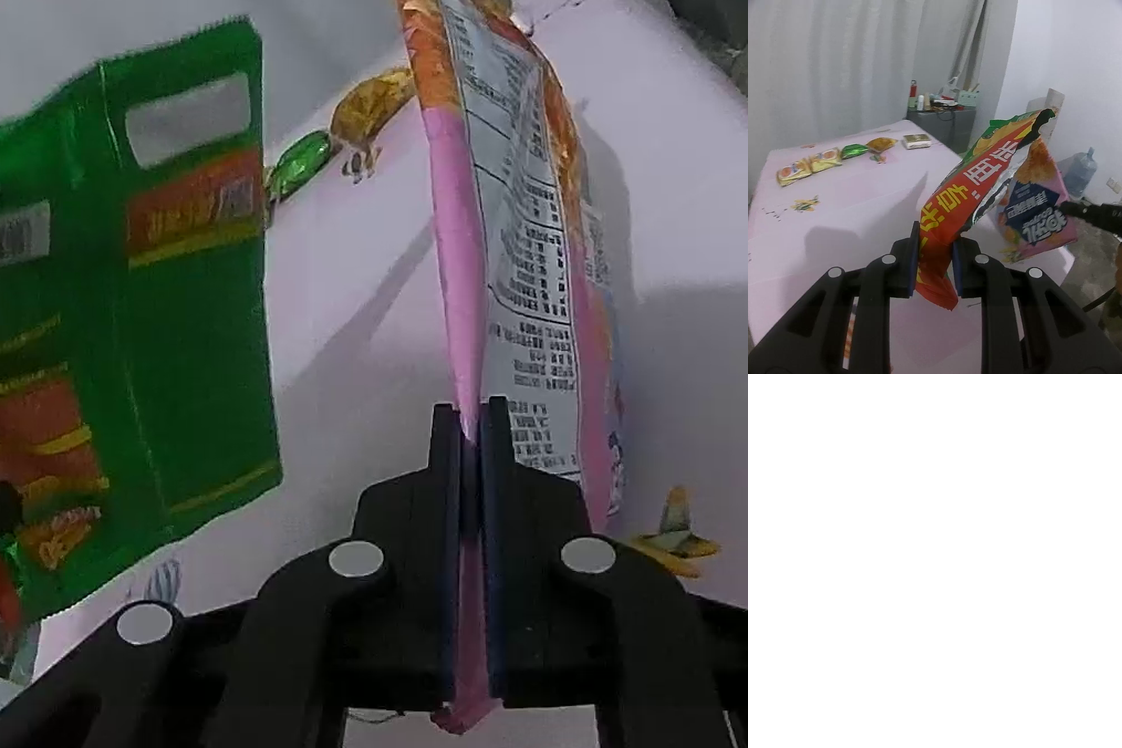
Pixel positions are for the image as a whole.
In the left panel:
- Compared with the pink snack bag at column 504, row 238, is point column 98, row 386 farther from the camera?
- yes
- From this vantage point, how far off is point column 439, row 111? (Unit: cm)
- The depth is 12.8cm.
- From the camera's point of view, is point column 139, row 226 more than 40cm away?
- no
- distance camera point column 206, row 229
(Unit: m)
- Depth: 0.239m.
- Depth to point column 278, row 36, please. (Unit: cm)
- Looks like 105.2cm.
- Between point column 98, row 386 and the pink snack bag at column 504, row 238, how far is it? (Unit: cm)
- About 17.8cm apart.
